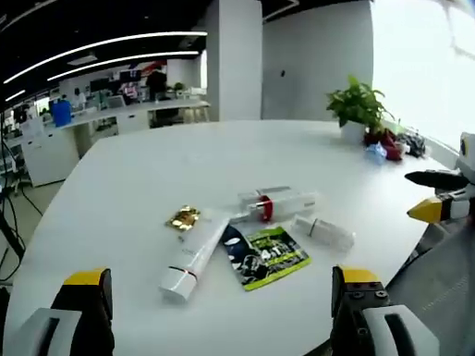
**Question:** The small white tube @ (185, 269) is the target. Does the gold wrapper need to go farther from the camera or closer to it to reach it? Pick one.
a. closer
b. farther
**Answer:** a.

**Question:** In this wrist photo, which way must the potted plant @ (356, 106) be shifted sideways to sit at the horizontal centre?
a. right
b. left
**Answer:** b.

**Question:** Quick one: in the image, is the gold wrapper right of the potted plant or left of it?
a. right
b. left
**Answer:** b.

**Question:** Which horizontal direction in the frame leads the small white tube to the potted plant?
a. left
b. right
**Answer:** b.

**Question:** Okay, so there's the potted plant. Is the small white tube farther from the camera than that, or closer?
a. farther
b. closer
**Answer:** b.

